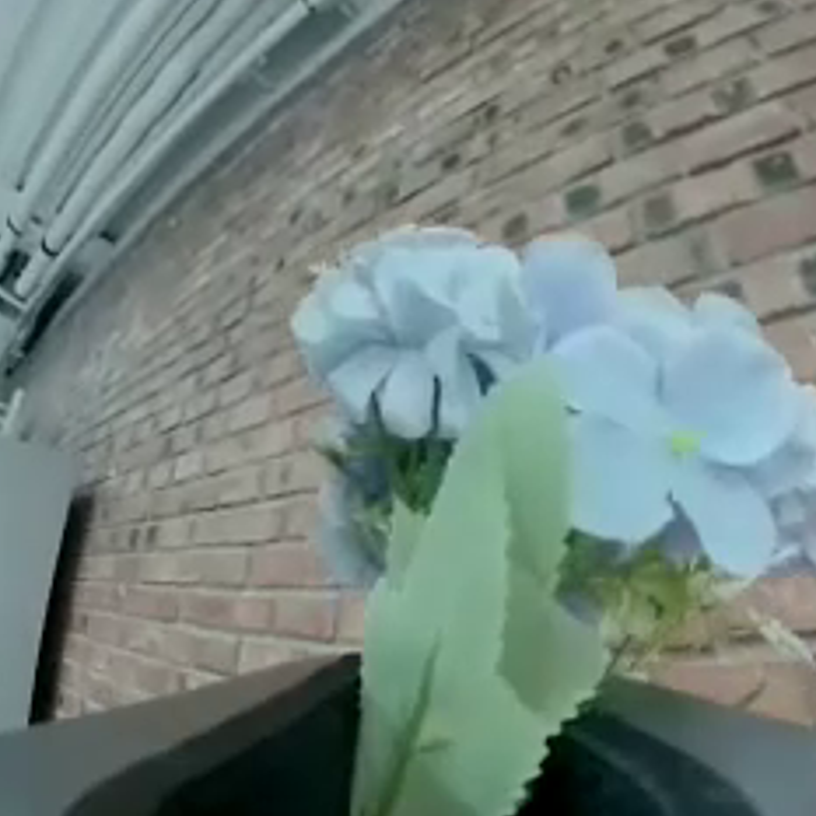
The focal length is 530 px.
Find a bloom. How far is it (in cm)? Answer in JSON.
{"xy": [425, 320], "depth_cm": 9.8}
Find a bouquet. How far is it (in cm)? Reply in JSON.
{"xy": [625, 411], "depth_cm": 9.2}
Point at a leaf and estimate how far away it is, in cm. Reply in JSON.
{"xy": [446, 786], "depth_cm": 7.1}
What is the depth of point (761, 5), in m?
0.455
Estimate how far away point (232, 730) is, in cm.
7.0
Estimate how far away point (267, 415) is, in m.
0.766
